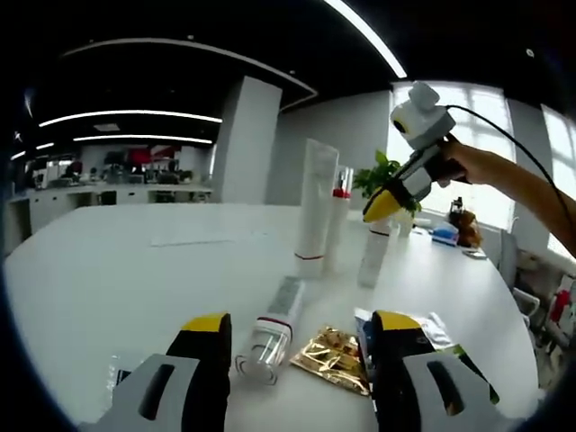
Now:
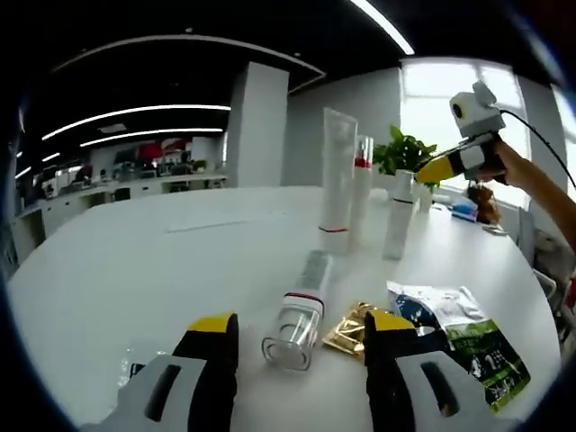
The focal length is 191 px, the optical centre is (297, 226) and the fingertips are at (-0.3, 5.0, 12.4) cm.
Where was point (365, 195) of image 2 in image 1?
[342, 224]
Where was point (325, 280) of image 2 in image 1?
[295, 305]
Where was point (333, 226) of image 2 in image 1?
[308, 253]
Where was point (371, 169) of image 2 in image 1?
[349, 199]
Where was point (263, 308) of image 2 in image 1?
[238, 327]
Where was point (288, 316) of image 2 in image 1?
[258, 338]
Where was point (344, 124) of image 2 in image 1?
[325, 155]
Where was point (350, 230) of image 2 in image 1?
[325, 257]
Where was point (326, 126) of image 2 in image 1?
[307, 156]
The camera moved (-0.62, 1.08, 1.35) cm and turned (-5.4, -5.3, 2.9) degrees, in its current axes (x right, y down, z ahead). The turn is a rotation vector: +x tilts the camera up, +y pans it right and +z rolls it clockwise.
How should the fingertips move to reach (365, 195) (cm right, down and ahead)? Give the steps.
In image 1: (342, 224)
Lens distortion: small
Without the rotation = (342, 224) rotated by (5.4, 5.3, -2.9) degrees = (361, 203)
Parallax in y = 203 − 195 = 8 px, too small to triangulate
Depth by eye ≈ 26.3 cm
Right of the camera ≈ 10.0 cm
Down from the camera ≈ -4.5 cm
From the fingertips = (right, down, depth) − fingertips = (10.0, -4.5, 26.3) − (-0.3, 5.0, 12.4) = (10.3, -9.5, 13.9) cm
Would the fingertips close on that exact spot? no
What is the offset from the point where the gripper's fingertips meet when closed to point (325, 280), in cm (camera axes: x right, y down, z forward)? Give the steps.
In image 1: (295, 305)
Lens distortion: small
Without the rotation = (295, 305) rotated by (5.4, 5.3, -2.9) degrees = (316, 284)
Parallax in x = 316 − 325 = -9 px, too small to triangulate
Depth by eye ≈ 13.7 cm
Right of the camera ≈ 2.1 cm
Down from the camera ≈ 4.0 cm
From the fingertips = (right, down, depth) − fingertips = (2.1, 4.0, 13.7) − (-0.3, 5.0, 12.4) = (2.4, -1.0, 1.3) cm
Would the fingertips close on that exact spot? maybe
